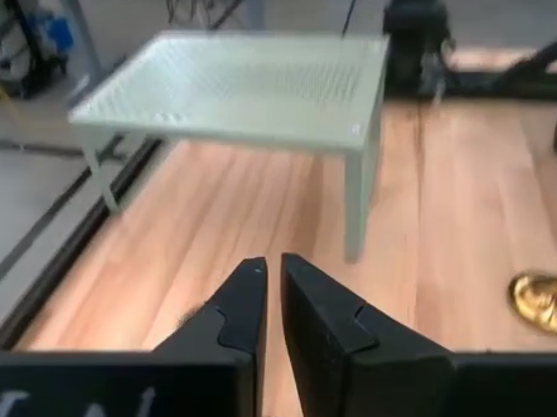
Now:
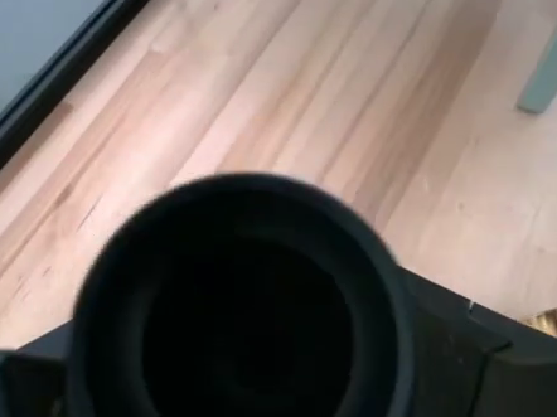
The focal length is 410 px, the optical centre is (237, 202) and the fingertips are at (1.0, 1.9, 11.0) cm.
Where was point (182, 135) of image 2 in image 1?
[142, 313]
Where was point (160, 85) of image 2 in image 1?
[119, 285]
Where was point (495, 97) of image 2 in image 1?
[332, 258]
